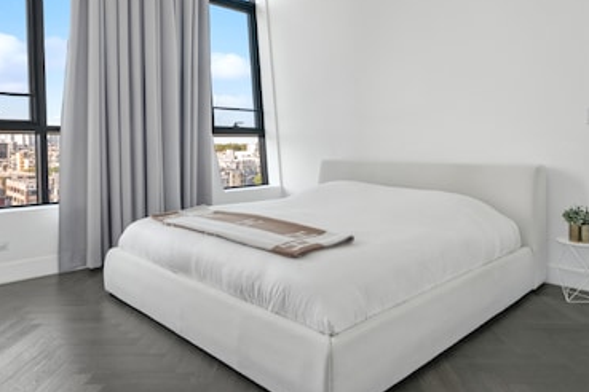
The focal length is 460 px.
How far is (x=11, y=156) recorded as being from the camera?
3.53m

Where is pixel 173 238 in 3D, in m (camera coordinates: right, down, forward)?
(-0.64, 0.21, 2.48)

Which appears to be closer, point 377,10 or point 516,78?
point 516,78

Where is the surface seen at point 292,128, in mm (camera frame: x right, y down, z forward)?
(-16, -731, 4831)

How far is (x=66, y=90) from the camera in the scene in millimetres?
3339

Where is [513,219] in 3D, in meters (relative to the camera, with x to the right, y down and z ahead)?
(1.41, 0.14, 2.99)

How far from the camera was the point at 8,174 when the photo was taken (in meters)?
3.53

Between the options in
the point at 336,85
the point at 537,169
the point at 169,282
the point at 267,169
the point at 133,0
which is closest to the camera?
the point at 169,282

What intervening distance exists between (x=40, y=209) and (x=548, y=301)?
3.47 m

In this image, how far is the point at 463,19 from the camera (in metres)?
3.31

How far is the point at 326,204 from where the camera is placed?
311 cm

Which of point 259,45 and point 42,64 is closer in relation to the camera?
point 42,64

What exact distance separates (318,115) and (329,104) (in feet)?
0.62

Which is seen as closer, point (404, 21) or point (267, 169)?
point (404, 21)

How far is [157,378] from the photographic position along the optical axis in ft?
6.52

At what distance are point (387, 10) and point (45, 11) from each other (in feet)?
9.12

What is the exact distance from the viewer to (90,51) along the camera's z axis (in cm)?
333

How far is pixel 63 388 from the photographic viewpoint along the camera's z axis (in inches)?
76.1

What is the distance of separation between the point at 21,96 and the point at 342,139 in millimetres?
2673

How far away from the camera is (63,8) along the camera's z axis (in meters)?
3.69

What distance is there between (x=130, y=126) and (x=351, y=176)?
73.5 inches

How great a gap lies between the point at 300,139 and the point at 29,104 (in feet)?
7.98

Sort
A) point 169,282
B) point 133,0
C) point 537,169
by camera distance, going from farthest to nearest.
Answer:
point 133,0, point 537,169, point 169,282
